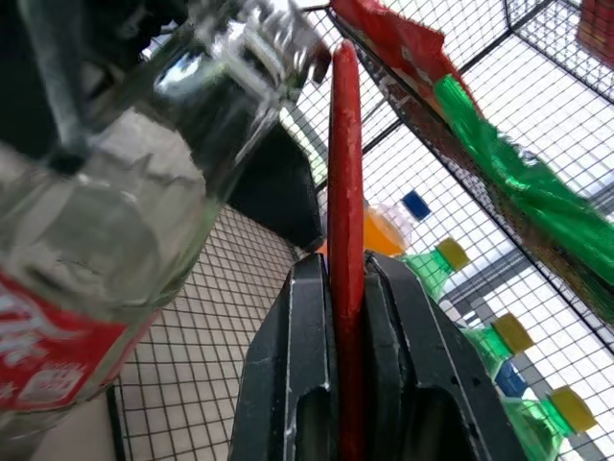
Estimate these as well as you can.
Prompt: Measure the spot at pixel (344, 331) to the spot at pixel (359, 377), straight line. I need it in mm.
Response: About 8 millimeters.

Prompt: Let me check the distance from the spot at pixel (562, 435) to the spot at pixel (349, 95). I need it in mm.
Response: About 301 millimeters.

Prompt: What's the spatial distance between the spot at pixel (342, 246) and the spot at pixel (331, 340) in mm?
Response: About 18 millimeters.

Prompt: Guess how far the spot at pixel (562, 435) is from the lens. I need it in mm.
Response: About 262 millimeters.

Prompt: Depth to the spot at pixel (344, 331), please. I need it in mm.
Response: About 69 millimeters.

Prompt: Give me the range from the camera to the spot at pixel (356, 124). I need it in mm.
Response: About 81 millimeters.

